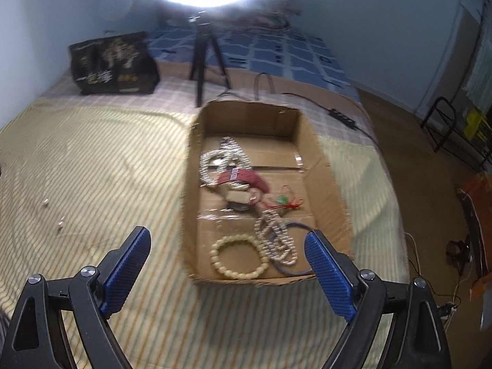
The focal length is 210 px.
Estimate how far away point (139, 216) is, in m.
0.259
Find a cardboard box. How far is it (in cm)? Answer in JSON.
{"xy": [278, 139], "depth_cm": 36.5}
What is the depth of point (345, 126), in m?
0.433
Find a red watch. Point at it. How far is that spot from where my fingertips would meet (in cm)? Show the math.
Where the fingertips would meet: at (227, 228), depth ≈ 12.9 cm
Red watch: at (240, 175), depth ≈ 23.9 cm
Forward = object depth - fingertip depth = 23.9 - 12.9 = 11.0 cm
Right of the fingertips ≈ 1.6 cm
Down from the fingertips ≈ -3.1 cm
Total distance = √(forward² + right² + down²) = √(11.0² + 1.6² + (-3.1)²) = 11.5 cm
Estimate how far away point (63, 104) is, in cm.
42.2
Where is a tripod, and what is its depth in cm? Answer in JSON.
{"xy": [205, 35], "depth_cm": 36.8}
